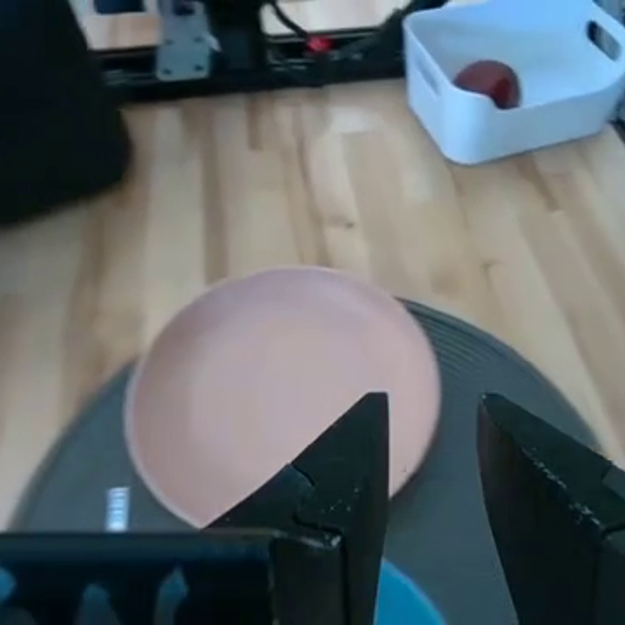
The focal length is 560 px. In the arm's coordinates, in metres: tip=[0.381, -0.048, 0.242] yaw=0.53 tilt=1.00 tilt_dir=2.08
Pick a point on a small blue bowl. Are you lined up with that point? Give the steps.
Small blue bowl: at (400, 598)
Going straight down, the gripper lands at: (400, 603)
Offset right in the image ≈ -0.001 m
Offset up in the image ≈ 0.003 m
Image right, in the arm's axes = (cos(yaw), sin(yaw)) = (cos(0.53), sin(0.53)) = (0.863, 0.506)
Image up, in the arm's axes = (-sin(yaw), cos(yaw)) = (-0.506, 0.863)
Move = offset right × image right + offset up × image up = -0.001 × (0.863, 0.506) + 0.003 × (-0.506, 0.863) = (-0.002, 0.002) m
Goal = tip + move = (0.381, -0.048) + (-0.002, 0.002) = (0.379, -0.046) m
Length of the move = √((-0.002)² + 0.002²) = 0.003 m
Lined up (within 0.02 m)? 0.003 < 0.02, so yes
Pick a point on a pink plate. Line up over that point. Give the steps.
Pink plate: at (296, 339)
Going straight down, the gripper lands at: (400, 603)
Offset right in the image ≈ -0.070 m
Offset up in the image ≈ 0.185 m
Image right, in the arm's axes = (cos(yaw), sin(yaw)) = (cos(0.53), sin(0.53)) = (0.863, 0.506)
Image up, in the arm's axes = (-sin(yaw), cos(yaw)) = (-0.506, 0.863)
Move = offset right × image right + offset up × image up = -0.070 × (0.863, 0.506) + 0.185 × (-0.506, 0.863) = (-0.154, 0.124) m
Goal = tip + move = (0.381, -0.048) + (-0.154, 0.124) = (0.227, 0.076) m
Length of the move = √((-0.154)² + 0.124²) = 0.198 m
Lined up before the move (within 0.02 m)? 0.198 ≥ 0.02, so no
